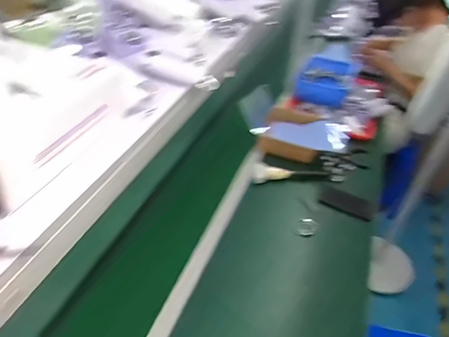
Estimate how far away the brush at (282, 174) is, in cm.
126.4
